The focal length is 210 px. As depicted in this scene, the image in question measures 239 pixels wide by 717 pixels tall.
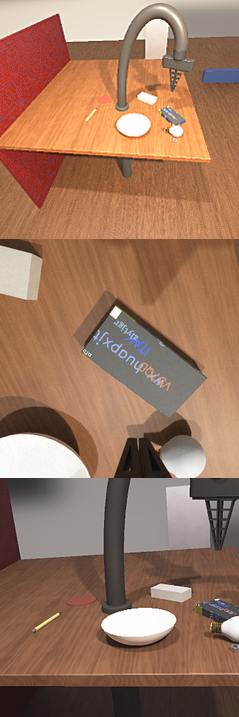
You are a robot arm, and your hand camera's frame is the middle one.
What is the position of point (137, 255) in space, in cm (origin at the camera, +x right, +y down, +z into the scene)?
(2.3, -13.1, 26.7)

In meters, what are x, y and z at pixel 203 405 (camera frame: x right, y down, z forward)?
(0.127, 0.072, 0.315)

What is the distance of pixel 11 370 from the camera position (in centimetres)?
31.7

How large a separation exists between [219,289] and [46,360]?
259 mm

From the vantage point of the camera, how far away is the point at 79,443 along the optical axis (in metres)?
0.34

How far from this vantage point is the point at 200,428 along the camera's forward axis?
12.77 inches

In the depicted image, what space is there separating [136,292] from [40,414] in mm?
237

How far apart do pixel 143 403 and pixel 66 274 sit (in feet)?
0.70

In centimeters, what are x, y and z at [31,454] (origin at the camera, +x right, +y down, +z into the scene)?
(-14.5, 16.0, 35.0)

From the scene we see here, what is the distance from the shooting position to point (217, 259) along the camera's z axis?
0.862 ft

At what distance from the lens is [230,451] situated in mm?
332

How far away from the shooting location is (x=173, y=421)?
324 mm

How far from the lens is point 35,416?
0.34 meters

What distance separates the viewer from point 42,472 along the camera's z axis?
0.36 meters

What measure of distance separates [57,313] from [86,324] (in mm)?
42

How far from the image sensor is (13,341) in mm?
305

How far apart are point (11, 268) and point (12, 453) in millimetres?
284
